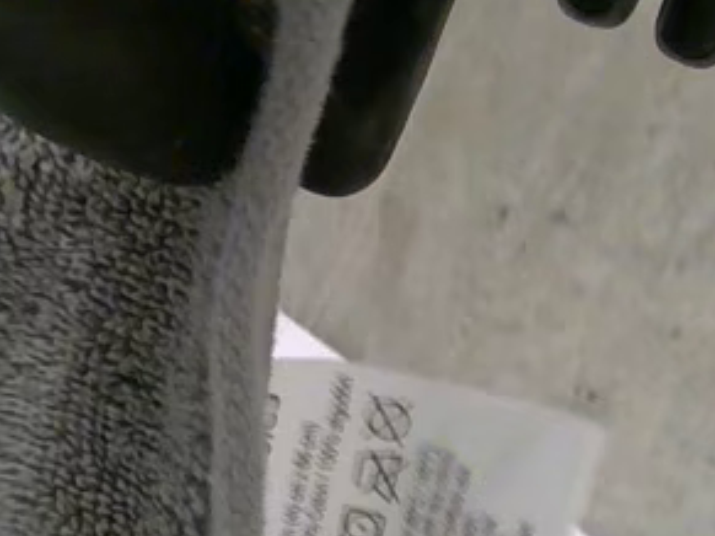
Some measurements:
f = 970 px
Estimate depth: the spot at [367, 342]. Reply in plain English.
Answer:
71.1 centimetres from the camera.
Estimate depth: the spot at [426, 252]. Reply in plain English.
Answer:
69.0 centimetres from the camera.
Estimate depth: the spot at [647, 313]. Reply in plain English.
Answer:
60.7 centimetres from the camera.
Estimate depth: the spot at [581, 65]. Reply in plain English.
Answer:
63.3 centimetres from the camera.
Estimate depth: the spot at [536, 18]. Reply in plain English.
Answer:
64.9 centimetres from the camera.
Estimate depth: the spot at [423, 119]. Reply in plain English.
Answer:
69.4 centimetres from the camera.
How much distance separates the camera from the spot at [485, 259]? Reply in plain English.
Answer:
Close to 66.5 centimetres.
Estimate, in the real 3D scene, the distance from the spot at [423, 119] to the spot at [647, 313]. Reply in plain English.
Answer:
~20.8 centimetres
